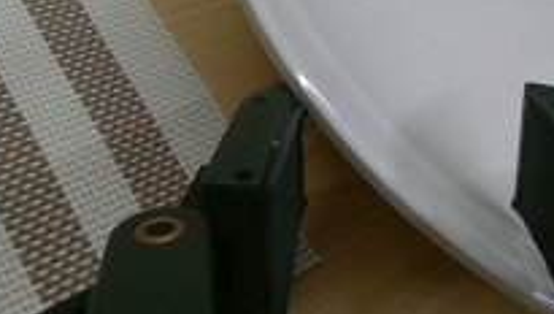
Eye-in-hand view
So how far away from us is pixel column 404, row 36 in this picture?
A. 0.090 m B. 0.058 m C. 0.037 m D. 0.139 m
D
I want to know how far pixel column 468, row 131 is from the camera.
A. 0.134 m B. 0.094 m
A
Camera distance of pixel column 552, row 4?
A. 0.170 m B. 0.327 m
A
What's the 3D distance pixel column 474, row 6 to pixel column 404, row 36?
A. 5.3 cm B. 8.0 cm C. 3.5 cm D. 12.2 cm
C
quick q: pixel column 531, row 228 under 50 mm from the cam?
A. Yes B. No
B
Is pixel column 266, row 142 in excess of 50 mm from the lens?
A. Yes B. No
A
